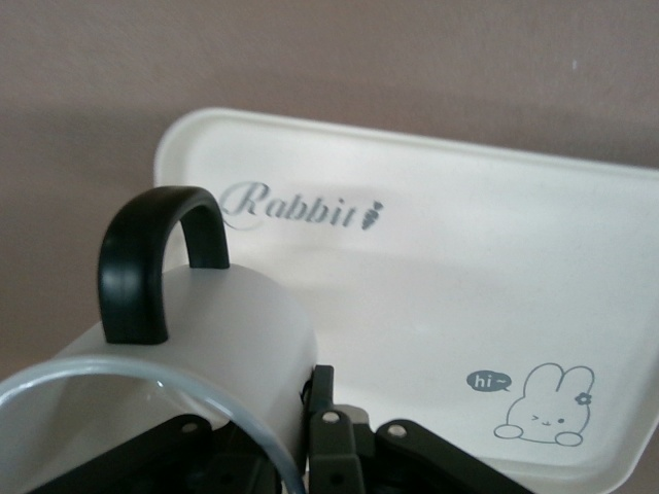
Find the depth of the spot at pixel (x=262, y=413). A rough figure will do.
0.11m
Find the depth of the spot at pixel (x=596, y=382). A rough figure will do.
0.25m
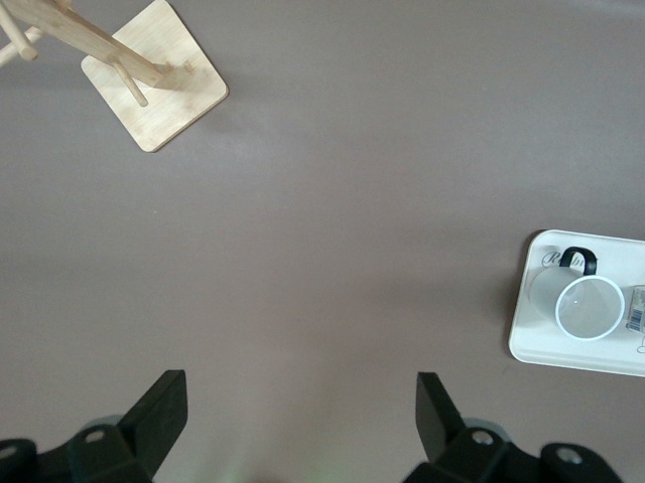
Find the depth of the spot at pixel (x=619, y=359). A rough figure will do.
0.64m
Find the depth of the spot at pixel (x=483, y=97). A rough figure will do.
0.58m
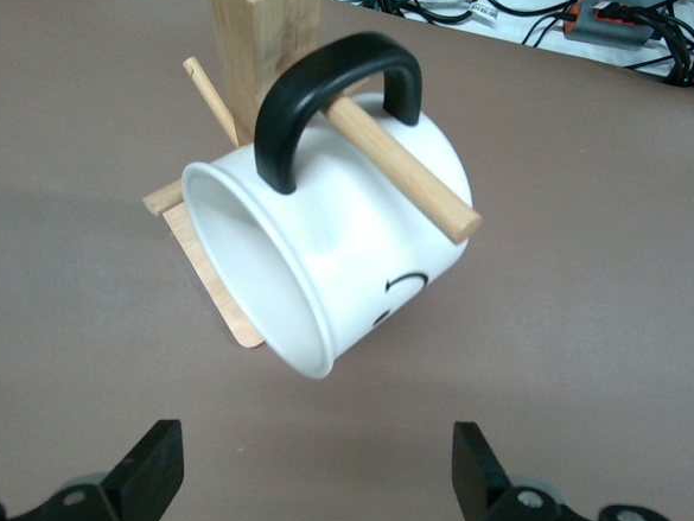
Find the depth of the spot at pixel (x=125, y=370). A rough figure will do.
0.41m
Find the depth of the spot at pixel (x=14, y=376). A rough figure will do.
0.40m
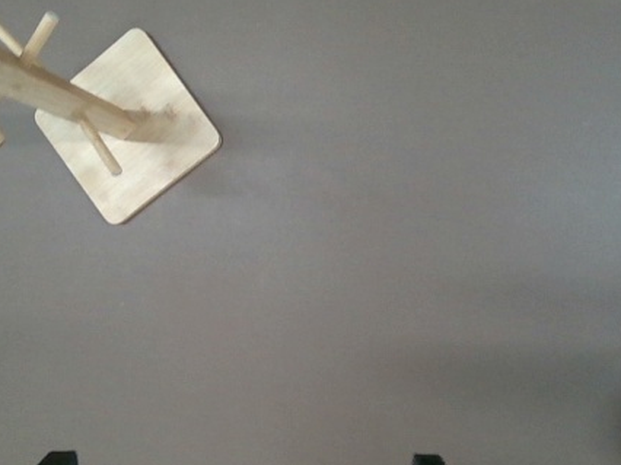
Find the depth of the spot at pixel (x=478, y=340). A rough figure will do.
0.61m
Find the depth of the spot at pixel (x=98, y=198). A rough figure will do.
0.64m
